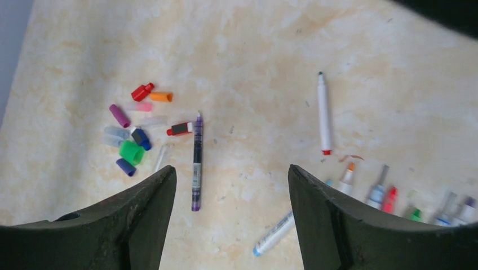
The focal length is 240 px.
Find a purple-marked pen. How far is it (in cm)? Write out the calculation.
Pixel: (198, 127)
Edge pixels: (195, 211), (199, 112)
Apparent size = √((199 - 195)² + (211 - 112)²) = 99 px
Real size ≈ 12.3 cm
Distance = focal length · real size / apparent size = 240 · 12.3 / 99 = 29.8 cm
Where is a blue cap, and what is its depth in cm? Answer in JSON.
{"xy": [127, 167], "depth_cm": 33.9}
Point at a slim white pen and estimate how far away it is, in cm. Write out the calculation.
Pixel: (324, 119)
Edge pixels: (321, 72), (327, 154)
Apparent size = √((327 - 321)² + (154 - 72)²) = 82 px
Real size ≈ 8.6 cm
Distance = focal length · real size / apparent size = 240 · 8.6 / 82 = 25.2 cm
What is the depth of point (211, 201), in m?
0.29
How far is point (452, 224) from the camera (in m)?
0.20
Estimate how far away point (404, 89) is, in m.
0.23
